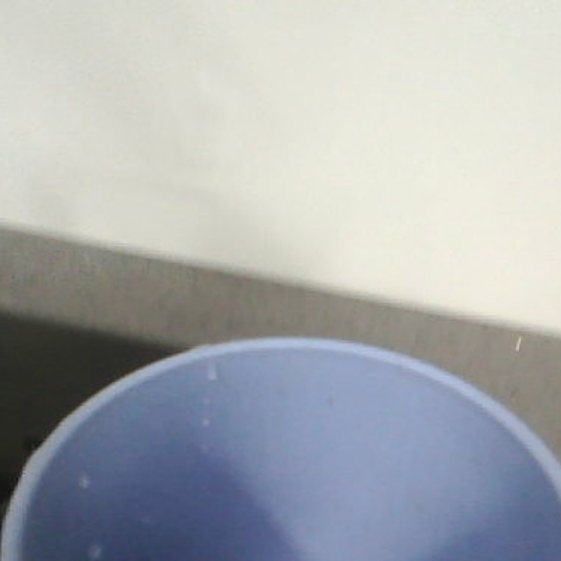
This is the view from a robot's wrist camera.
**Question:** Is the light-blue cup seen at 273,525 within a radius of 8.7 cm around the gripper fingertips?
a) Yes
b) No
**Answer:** a

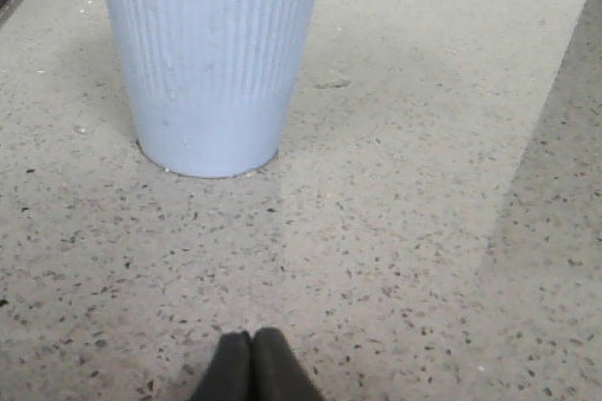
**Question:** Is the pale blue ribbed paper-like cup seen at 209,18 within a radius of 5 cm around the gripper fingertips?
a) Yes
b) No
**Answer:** b

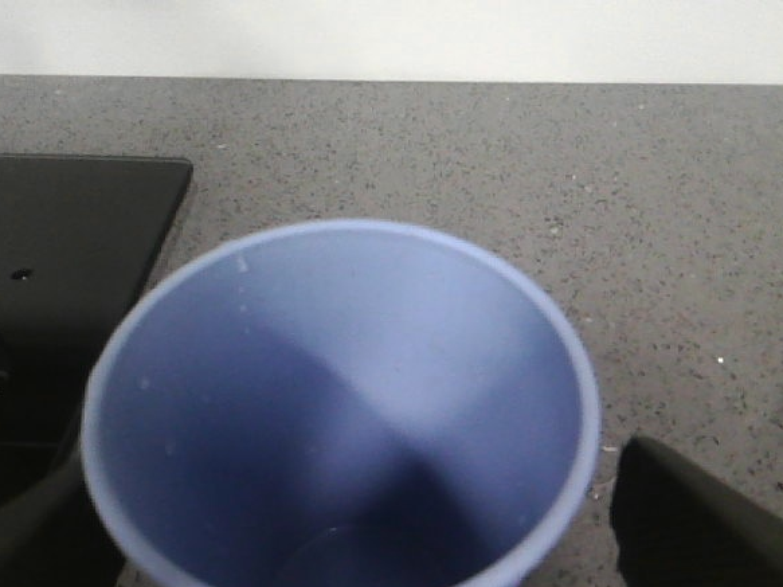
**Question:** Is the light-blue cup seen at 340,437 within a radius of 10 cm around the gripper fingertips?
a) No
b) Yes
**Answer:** b

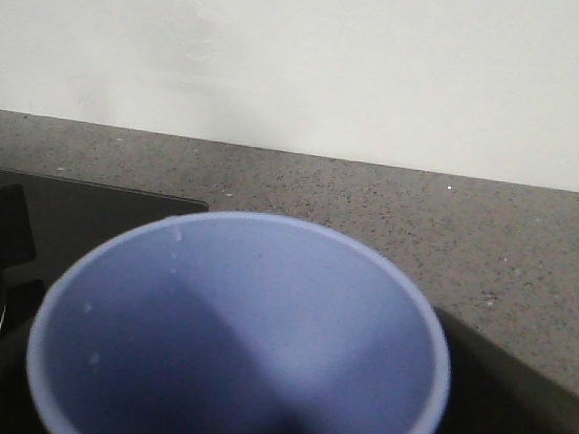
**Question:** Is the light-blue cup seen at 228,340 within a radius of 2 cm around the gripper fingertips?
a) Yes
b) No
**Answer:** b

